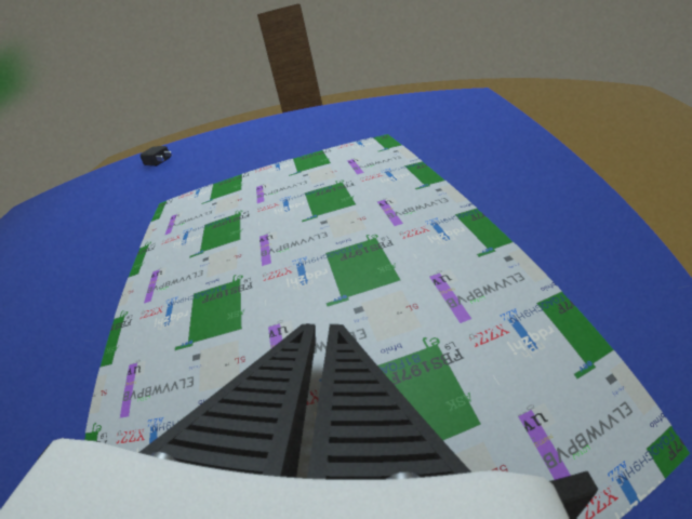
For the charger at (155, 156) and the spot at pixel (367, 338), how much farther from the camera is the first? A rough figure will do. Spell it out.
Twenty-four centimetres.
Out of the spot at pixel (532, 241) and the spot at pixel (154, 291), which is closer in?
The spot at pixel (532, 241).
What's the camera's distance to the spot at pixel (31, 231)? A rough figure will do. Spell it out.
Thirty-three centimetres.
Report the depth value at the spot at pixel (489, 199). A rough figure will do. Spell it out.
Eighteen centimetres.
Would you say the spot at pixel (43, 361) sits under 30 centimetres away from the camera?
Yep.
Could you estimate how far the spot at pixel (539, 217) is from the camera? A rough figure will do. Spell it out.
Sixteen centimetres.
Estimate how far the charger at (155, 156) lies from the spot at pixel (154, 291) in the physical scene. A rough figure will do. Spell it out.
Twenty-seven centimetres.
